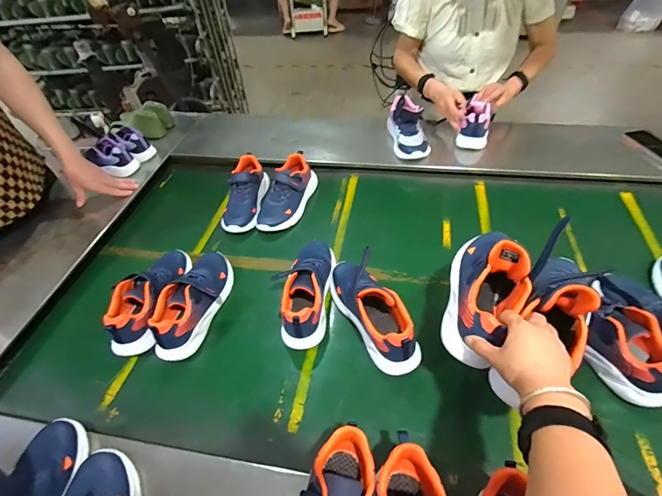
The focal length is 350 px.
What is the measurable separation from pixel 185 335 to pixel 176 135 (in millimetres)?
784

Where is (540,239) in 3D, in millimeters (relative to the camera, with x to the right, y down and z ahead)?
(503, -20, 835)

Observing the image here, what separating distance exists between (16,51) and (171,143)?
119.8 centimetres

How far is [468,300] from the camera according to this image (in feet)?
1.61

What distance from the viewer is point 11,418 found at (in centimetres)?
61.8

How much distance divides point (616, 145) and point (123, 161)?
57.32 inches

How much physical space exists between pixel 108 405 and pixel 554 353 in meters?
0.71

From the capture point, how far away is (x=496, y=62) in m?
1.07

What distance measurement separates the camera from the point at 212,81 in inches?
69.47

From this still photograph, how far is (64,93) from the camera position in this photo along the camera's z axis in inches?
65.52

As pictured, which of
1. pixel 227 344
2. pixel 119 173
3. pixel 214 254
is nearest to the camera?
pixel 227 344

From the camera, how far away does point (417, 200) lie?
95.7 centimetres

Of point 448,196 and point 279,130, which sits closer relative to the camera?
point 448,196

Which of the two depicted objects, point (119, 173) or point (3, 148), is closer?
point (3, 148)

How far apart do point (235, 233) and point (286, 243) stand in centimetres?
13.3

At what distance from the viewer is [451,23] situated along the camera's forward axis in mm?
1028

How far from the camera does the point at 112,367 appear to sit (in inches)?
28.71

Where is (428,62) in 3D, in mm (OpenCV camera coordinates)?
(312, -592, 1110)

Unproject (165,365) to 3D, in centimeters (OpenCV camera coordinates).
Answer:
(-31.8, 22.5, 67.0)

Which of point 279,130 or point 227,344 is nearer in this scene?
point 227,344

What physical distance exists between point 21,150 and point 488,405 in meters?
1.19

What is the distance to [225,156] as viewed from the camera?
1095 millimetres

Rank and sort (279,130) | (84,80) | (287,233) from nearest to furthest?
(287,233)
(279,130)
(84,80)
